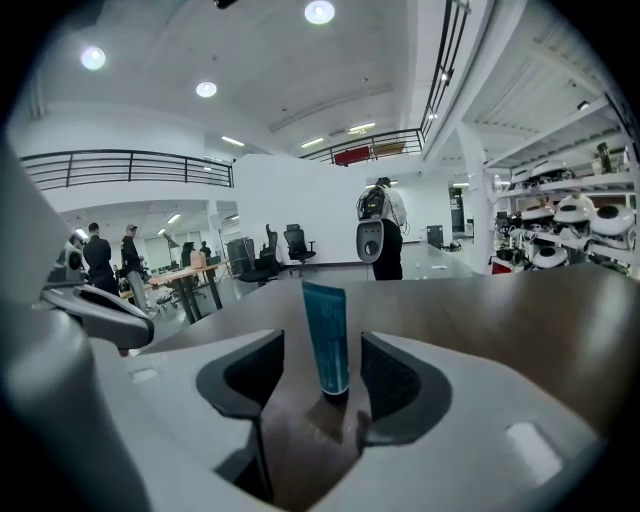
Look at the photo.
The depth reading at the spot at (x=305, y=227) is 3.53 meters.
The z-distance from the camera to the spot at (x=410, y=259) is 3.10 meters.
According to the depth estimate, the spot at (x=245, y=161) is 3.63 meters from the camera.
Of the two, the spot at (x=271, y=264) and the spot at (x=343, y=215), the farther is the spot at (x=343, y=215).
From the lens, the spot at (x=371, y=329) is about 0.20 meters away.
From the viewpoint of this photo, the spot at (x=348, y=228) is 3.26 meters away.
